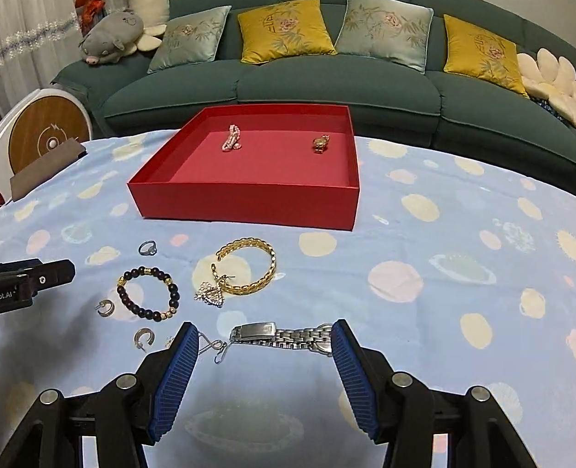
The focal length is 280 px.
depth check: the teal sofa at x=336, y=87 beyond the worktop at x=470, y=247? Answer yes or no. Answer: Yes
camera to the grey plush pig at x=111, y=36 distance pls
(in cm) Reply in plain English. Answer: In this image, the depth of the grey plush pig at x=111, y=36 is roughly 90.8 cm.
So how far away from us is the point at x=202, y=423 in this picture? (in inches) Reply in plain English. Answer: Relative to the camera, the point at x=202, y=423 sits at a depth of 5.7 in.
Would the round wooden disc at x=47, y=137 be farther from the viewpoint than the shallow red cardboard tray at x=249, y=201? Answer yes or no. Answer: Yes
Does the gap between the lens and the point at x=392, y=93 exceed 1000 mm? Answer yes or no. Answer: No
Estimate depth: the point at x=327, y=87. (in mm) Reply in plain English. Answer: From the lens, the point at x=327, y=87 is about 830 mm away.
